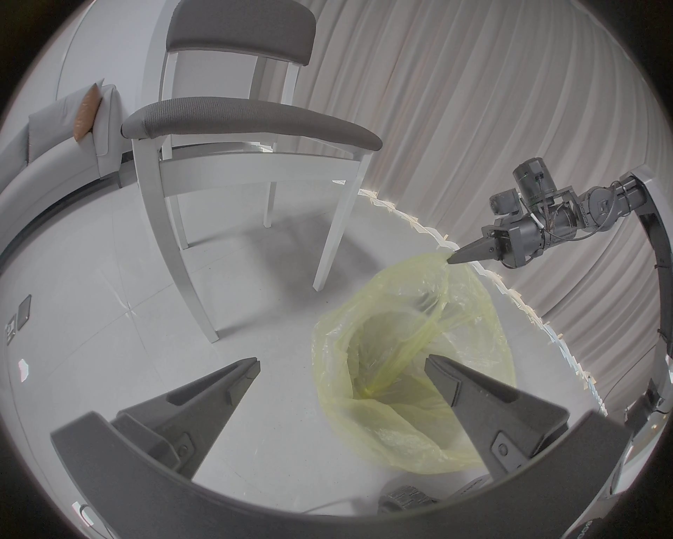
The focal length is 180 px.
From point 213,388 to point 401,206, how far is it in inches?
55.22

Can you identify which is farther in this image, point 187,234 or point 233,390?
point 187,234

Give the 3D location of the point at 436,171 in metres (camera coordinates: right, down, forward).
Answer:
(0.652, -0.652, 1.014)

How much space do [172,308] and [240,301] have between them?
0.193m

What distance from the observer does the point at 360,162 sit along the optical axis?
12.13 inches

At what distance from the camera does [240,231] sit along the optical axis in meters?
0.658

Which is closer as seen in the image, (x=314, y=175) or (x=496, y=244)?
(x=496, y=244)

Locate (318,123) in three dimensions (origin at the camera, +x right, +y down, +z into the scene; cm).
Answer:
(-2.3, -18.4, 18.8)

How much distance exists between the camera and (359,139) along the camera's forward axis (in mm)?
241

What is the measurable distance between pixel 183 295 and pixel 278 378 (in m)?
0.264

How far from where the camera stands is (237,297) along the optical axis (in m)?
0.469

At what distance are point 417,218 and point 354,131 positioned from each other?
1.162m

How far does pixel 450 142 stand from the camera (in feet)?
2.878

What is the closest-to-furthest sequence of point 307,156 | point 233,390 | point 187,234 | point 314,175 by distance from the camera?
point 233,390, point 307,156, point 314,175, point 187,234

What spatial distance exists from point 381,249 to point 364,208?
440 millimetres

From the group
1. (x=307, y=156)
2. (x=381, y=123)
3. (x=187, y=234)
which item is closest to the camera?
(x=307, y=156)

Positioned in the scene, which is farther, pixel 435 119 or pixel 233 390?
pixel 435 119

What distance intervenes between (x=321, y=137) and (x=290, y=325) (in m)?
0.424

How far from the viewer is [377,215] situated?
1140 millimetres

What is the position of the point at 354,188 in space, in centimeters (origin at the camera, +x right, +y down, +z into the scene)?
(3.5, -16.8, 35.0)

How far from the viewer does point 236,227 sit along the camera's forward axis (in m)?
0.666

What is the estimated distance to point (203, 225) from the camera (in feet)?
2.022

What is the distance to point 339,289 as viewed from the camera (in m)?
0.602
